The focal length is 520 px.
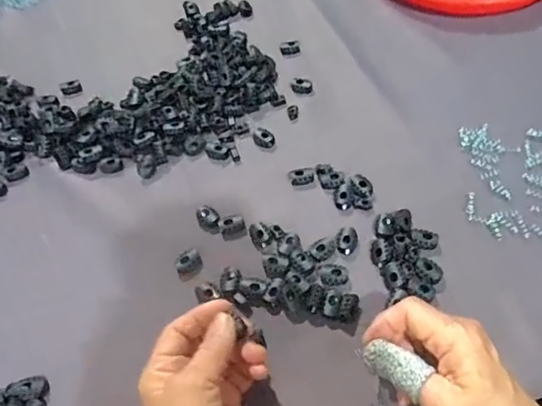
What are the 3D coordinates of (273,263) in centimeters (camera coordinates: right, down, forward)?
(0.2, 4.9, 41.7)

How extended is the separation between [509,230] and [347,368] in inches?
6.97

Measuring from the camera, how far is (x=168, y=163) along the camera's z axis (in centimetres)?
50.1

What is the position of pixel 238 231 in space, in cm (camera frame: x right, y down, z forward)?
(-2.8, 2.5, 44.7)

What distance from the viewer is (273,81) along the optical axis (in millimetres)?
550

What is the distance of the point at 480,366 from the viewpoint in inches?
11.62

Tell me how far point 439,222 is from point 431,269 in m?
0.049

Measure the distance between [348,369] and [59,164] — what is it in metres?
0.335

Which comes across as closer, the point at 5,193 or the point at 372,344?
the point at 372,344

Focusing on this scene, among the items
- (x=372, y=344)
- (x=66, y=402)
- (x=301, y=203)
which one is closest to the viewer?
(x=372, y=344)

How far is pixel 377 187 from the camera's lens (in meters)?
0.451

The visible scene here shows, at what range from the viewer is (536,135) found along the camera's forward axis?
0.467m

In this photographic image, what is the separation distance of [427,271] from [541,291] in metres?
0.090

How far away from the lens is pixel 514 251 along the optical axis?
0.404 metres

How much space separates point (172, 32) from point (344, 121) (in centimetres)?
25.2

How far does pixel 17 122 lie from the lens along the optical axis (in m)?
0.540

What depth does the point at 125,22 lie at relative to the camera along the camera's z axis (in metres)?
0.655

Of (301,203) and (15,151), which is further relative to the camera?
(15,151)

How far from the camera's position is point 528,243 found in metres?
0.406

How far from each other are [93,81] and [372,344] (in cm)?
43.6

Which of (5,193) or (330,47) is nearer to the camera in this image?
(5,193)

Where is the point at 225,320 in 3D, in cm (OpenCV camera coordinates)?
(-3.0, 7.8, 34.2)

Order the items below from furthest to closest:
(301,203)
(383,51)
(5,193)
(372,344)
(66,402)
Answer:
(383,51), (5,193), (301,203), (66,402), (372,344)
